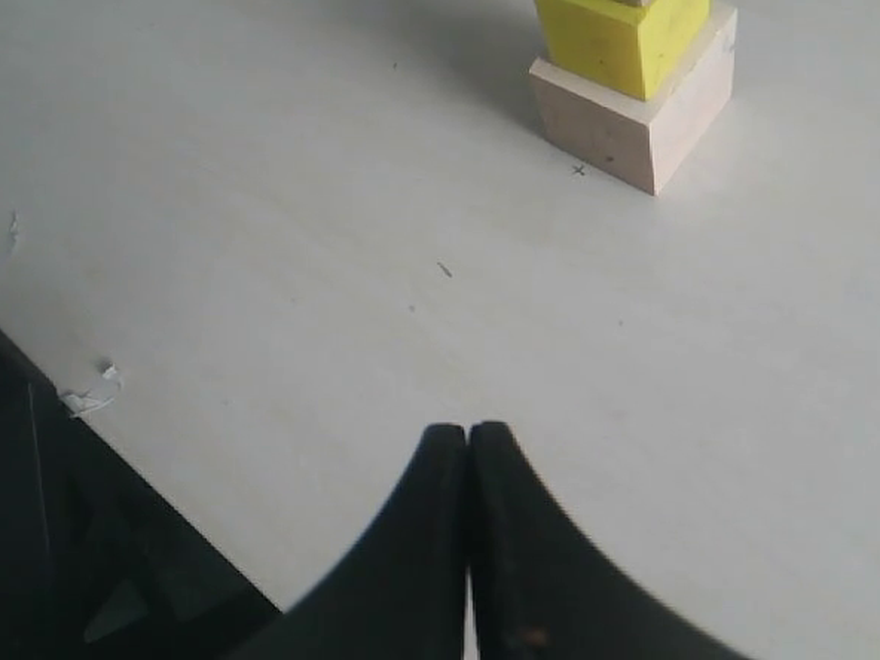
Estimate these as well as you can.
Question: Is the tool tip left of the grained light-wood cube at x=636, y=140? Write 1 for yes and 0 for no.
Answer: 1

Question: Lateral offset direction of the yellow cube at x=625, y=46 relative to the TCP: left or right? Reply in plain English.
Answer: Confirmed: right.

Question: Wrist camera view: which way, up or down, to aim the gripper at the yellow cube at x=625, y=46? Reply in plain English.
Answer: Move up in the image.

